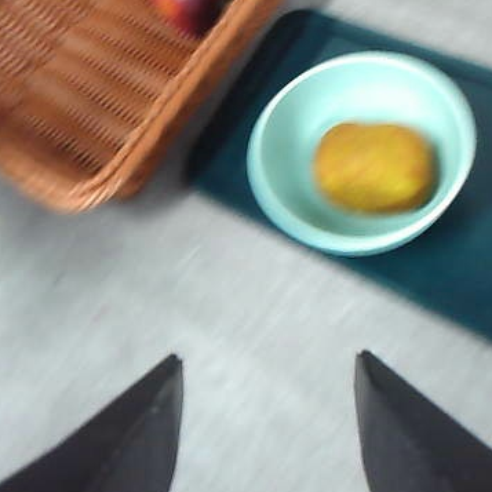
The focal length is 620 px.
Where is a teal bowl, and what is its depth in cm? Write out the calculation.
Pixel: (372, 87)
Edge pixels: (282, 231), (440, 73)
Span in pixels = sqrt((440 - 282)**2 + (231 - 73)**2) = 223 px
Physical span ~ 12.3 cm
Distance from the camera = focal length * physical span / span in pixels = 620 * 12.3 / 223 = 34.2 cm
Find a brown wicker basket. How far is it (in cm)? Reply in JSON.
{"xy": [64, 82], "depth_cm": 47.5}
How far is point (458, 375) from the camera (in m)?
0.341
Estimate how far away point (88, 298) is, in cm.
41.4
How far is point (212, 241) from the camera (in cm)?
40.8
